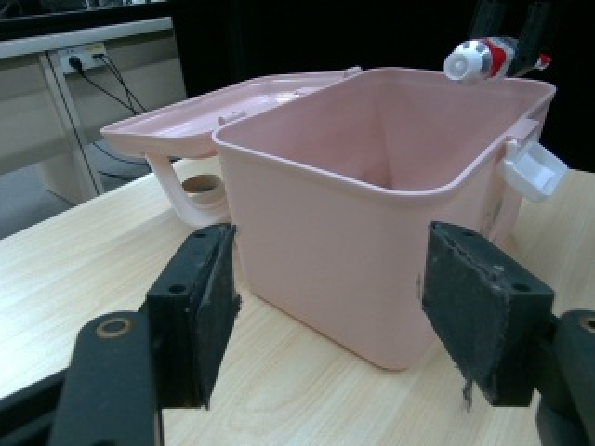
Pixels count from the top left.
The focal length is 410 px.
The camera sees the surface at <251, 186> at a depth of 24.2 cm.
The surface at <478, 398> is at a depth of 23.0 cm.
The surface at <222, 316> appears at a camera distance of 8.9 cm.
